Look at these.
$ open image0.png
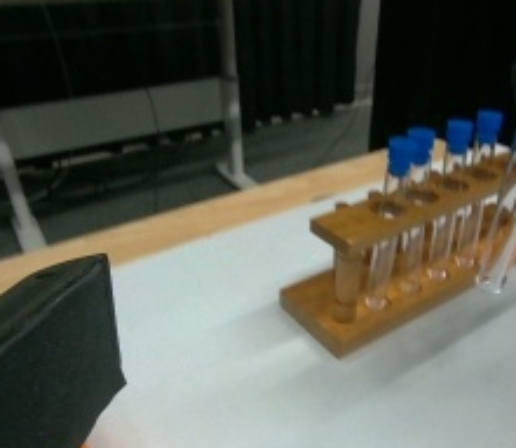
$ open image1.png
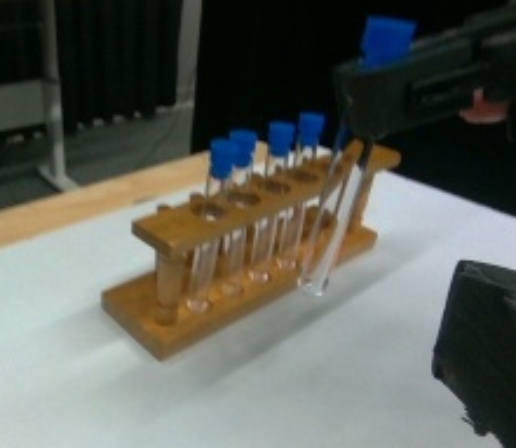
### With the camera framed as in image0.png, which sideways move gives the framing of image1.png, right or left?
right

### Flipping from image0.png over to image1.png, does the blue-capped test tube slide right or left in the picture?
left

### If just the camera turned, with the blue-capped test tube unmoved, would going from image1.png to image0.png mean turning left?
yes

